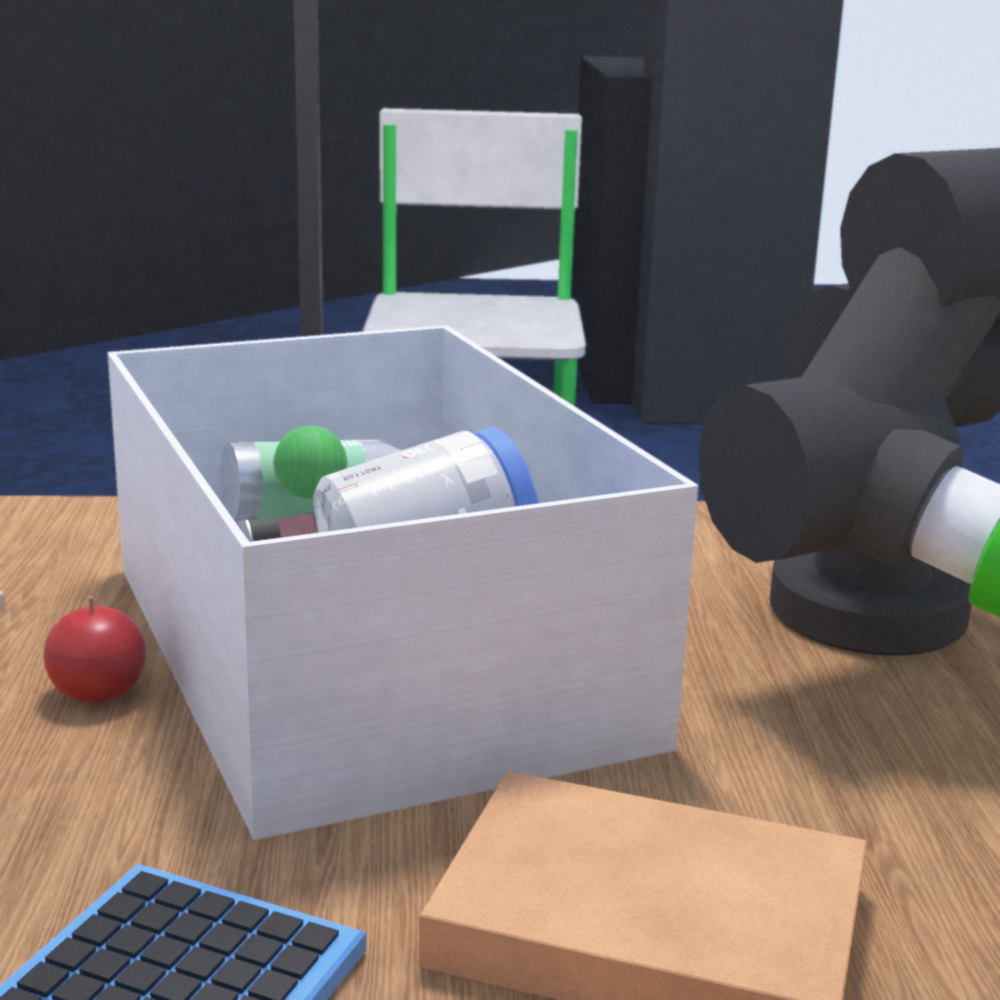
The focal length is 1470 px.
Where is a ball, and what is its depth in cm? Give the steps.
Position in the image: (307, 459)
Edge pixels: (281, 483), (334, 435)
Size in pixels = sqrt((334 - 281)**2 + (483 - 435)**2) = 72 px
True size ~ 4.5 cm
Distance = focal length * true size / size in pixels = 1470 * 4.5 / 72 = 91.9 cm
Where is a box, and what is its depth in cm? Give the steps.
Position in the image: (642, 900)
Edge pixels: (448, 869), (850, 946)
Size in pixels = sqrt((850 - 448)**2 + (946 - 869)**2) = 409 px
True size ~ 19.2 cm
Distance = focal length * true size / size in pixels = 1470 * 19.2 / 409 = 69.0 cm
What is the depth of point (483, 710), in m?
0.817
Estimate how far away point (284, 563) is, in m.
0.737
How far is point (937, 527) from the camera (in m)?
0.849
